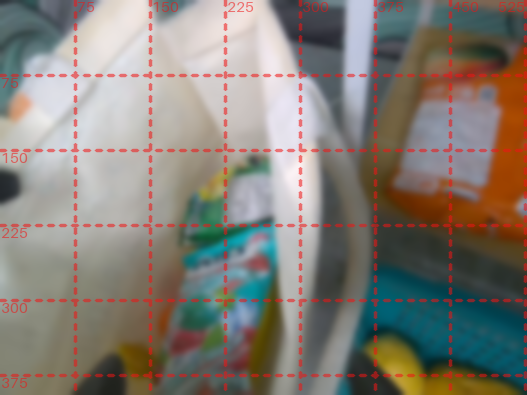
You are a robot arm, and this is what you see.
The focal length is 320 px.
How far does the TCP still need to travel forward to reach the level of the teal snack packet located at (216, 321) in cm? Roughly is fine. approximately 13 centimetres
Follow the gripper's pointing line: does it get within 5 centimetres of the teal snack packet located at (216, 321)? no
